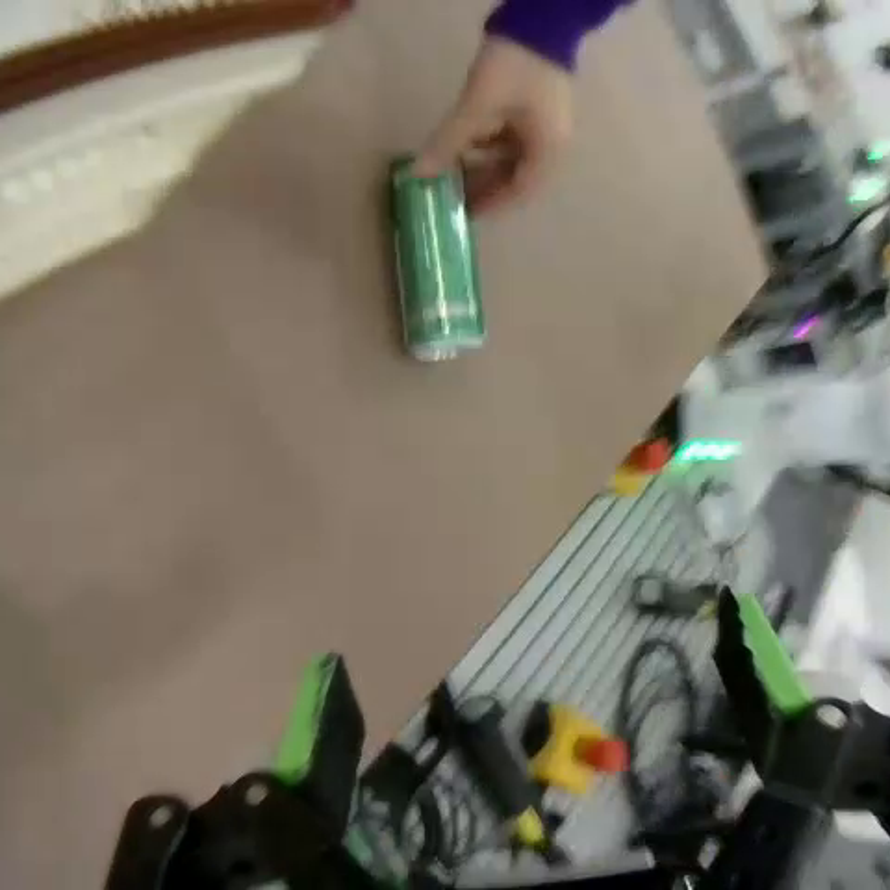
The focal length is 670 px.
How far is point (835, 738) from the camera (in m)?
0.092
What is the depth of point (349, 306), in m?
0.408
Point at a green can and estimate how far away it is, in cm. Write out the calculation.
Pixel: (432, 230)
Opposite edges: (426, 179), (448, 358)
Size in the image = sqrt((448 - 426)^2 + (358 - 179)^2) = 180 px
Real size: about 11.6 cm
Depth = focal length * real size / size in the image = 670 * 11.6 / 180 = 43.2 cm
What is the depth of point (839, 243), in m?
2.067
